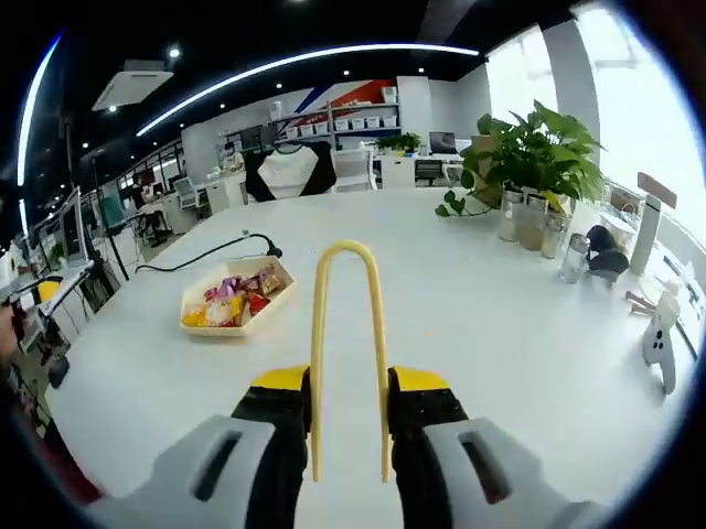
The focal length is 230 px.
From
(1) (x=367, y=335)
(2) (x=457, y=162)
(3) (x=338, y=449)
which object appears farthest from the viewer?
(2) (x=457, y=162)

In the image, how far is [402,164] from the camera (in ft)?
8.130

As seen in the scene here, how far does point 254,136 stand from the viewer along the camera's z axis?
3.132 meters

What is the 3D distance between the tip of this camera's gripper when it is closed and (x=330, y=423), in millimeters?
113

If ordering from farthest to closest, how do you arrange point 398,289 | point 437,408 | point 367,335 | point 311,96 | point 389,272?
point 311,96
point 389,272
point 398,289
point 367,335
point 437,408

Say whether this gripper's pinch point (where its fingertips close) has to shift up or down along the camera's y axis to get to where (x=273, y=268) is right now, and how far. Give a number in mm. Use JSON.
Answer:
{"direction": "up", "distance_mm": 45}

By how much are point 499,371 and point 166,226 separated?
4.740m

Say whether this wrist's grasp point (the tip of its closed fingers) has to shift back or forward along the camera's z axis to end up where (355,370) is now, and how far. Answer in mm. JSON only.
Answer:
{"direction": "forward", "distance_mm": 106}

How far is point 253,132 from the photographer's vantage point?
10.197 feet

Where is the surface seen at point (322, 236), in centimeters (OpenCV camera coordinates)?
(-6.7, -6.6, 56.9)

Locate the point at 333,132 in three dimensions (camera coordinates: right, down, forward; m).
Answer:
(-0.325, -2.639, 4.179)

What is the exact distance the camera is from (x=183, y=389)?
0.203m

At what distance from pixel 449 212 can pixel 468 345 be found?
1.551 ft

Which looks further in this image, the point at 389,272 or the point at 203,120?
the point at 203,120

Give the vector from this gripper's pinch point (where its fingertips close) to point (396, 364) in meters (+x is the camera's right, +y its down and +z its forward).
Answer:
(0.040, 0.056, 0.107)

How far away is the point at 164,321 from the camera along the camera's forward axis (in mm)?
320

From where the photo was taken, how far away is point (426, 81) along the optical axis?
136.58 inches

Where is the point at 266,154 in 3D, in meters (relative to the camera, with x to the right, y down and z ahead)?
(-0.432, -0.561, 1.058)

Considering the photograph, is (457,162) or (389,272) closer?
(389,272)

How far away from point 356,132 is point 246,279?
459.5 cm

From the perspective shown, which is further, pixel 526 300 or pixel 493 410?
pixel 526 300

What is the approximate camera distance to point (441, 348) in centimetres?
24.4

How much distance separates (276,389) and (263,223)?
0.725 m

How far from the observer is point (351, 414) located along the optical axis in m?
0.187

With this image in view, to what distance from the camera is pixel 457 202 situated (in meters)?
0.550

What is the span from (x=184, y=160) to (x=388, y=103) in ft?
16.884

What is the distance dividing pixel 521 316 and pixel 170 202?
442.5cm
